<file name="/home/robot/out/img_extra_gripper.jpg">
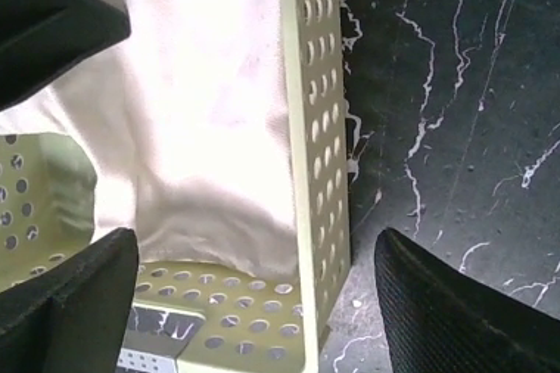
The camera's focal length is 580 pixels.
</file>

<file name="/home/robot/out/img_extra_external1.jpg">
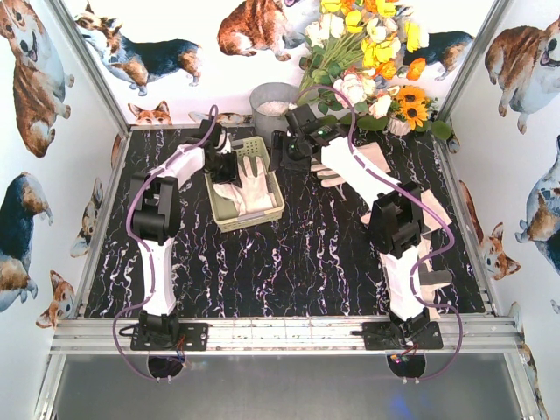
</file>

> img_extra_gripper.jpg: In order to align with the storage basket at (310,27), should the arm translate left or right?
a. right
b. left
a.
